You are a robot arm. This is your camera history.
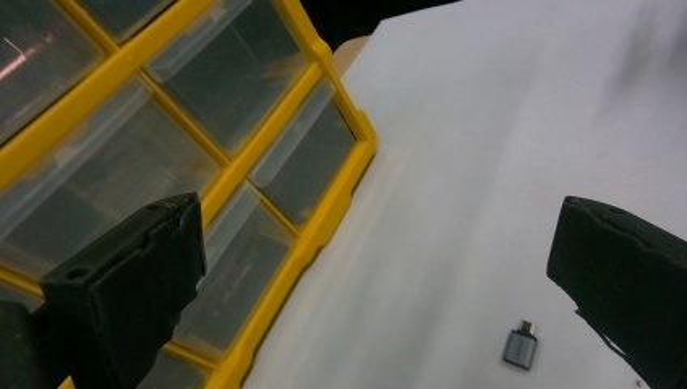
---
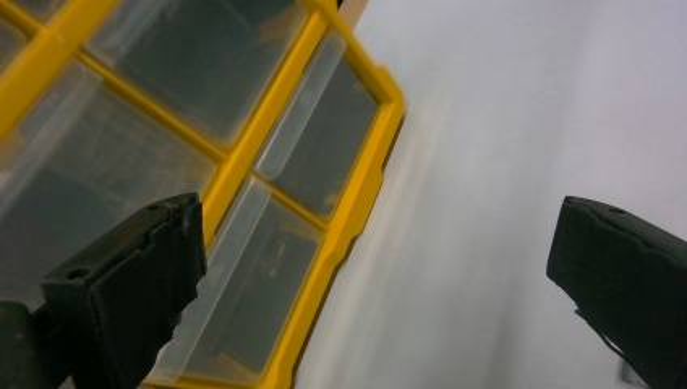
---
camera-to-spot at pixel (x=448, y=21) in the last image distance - 347 mm
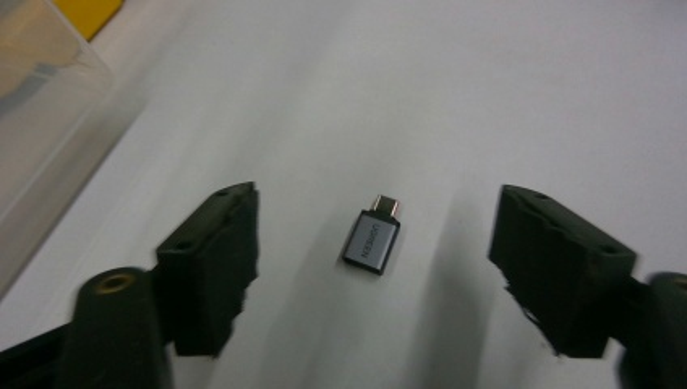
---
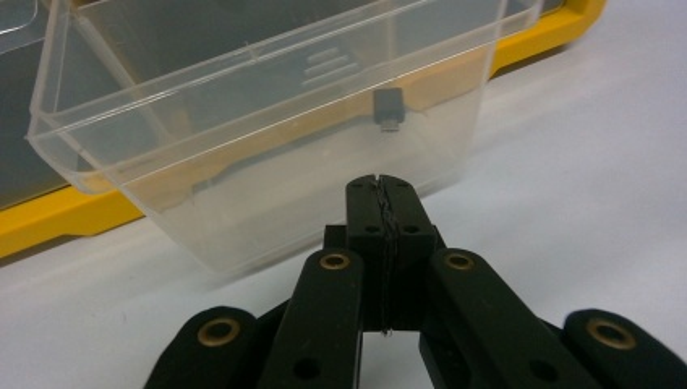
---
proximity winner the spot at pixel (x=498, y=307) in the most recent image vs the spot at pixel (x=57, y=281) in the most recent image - the spot at pixel (x=498, y=307) in the most recent image
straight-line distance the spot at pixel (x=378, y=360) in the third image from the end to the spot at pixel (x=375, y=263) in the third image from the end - 66 mm
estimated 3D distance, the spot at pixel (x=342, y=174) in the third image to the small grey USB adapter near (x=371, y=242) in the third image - 32 mm
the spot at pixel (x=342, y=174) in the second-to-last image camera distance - 136 mm
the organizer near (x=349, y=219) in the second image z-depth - 265 mm
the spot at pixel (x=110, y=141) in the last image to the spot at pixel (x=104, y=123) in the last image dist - 6 mm
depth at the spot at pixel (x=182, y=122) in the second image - 184 mm
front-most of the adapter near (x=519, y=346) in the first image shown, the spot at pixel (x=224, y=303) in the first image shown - the adapter near (x=519, y=346) in the first image shown
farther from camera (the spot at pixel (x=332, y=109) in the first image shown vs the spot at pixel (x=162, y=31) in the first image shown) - the spot at pixel (x=332, y=109) in the first image shown
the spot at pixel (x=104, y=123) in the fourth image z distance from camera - 75 mm
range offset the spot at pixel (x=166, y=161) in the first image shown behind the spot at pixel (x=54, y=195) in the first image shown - 42 mm
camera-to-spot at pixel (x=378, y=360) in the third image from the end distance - 219 mm
